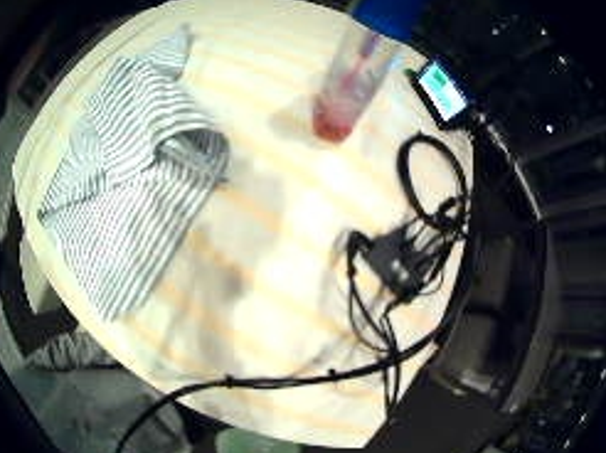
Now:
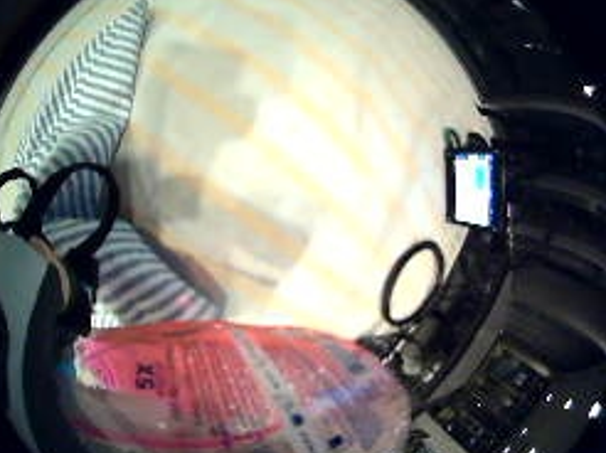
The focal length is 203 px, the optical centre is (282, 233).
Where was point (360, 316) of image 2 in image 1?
[380, 197]
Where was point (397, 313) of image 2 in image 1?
[430, 208]
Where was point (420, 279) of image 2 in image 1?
[431, 172]
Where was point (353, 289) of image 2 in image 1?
[358, 161]
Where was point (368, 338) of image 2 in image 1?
[402, 231]
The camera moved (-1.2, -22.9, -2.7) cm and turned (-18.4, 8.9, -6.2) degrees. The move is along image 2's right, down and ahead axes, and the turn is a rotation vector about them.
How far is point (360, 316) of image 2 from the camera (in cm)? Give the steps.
Match in image 1: (380, 197)
Lens distortion: too large to triangulate
Depth by eye ≈ 25.8 cm
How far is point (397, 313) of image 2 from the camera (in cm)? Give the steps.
Match in image 1: (430, 208)
Lens distortion: too large to triangulate
Depth by eye ≈ 27.9 cm
